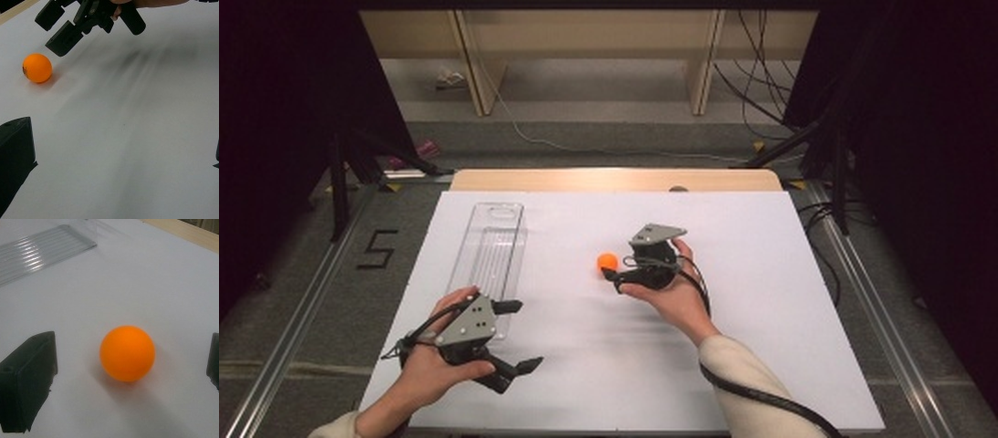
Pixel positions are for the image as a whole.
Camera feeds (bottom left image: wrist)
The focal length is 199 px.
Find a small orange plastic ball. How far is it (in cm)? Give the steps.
Pixel: (127, 352)
Edges: (99, 354), (154, 354)
Span in pixels = 154 − 99 = 55 px
Real span ≈ 3.8 cm
Depth = focal length × real span / span in pixels = 199 × 3.8 / 55 = 13.7 cm
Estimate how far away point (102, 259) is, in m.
0.267
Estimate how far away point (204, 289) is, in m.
0.225
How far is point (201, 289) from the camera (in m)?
0.225
